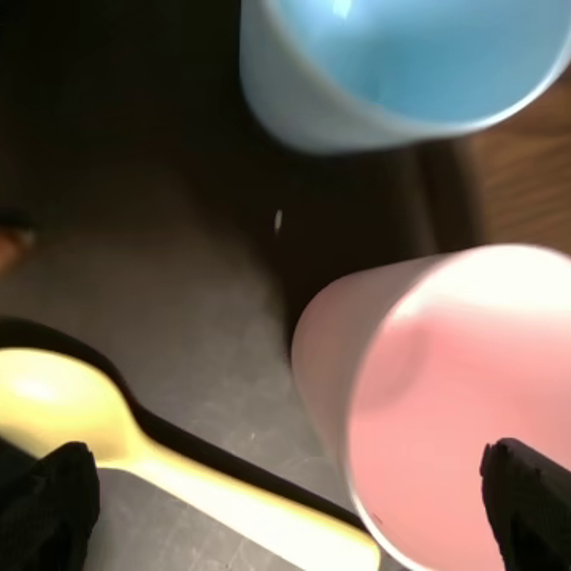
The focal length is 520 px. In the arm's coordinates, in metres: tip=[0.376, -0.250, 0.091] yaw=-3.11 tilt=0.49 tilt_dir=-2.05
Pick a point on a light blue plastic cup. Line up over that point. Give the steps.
Light blue plastic cup: at (375, 73)
Where the gripper would land: (219, 373)
Gap right in the picture ≈ 0.053 m
Gap up in the picture ≈ 0.106 m
Picture right, in the arm's axes = (cos(yaw), sin(yaw)) = (cos(-3.11), sin(-3.11)) = (-1.000, -0.032)
Picture up, in the arm's axes = (-sin(yaw), cos(yaw)) = (0.032, -1.000)
Move = gap right × picture right + gap up × picture up = 0.053 × (-1.000, -0.032) + 0.106 × (0.032, -1.000) = (-0.050, -0.108) m
Goal = tip + move = (0.376, -0.250) + (-0.050, -0.108) = (0.326, -0.358) m
Length of the move = √((-0.050)² + (-0.108)²) = 0.119 m
Lined up to begin with (within 0.02 m)? 0.119 ≥ 0.02, so no
